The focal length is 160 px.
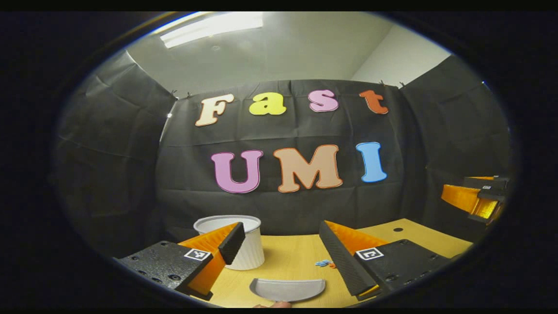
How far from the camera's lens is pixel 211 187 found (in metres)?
0.669

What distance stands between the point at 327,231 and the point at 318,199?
548 mm

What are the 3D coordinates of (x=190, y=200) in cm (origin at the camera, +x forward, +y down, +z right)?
(66.9, 25.3, -45.9)

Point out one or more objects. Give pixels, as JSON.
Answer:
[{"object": "light wooden desktop", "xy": [288, 257]}, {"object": "white ribbed plastic garbage bin", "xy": [244, 247]}, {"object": "grey curved plastic dustpan", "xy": [286, 290]}]

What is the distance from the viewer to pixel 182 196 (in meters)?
0.675

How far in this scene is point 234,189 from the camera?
661 mm

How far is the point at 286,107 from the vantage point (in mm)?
713

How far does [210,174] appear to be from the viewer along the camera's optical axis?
680 mm

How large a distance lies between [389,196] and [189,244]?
811 mm

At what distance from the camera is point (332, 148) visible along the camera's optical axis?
65.3 centimetres

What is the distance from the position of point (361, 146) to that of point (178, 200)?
3.251 feet

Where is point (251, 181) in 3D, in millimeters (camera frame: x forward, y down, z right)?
(661, 122, -121)

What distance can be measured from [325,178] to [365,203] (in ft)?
0.804

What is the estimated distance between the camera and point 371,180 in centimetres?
62.0

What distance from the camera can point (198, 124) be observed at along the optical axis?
2.445 feet
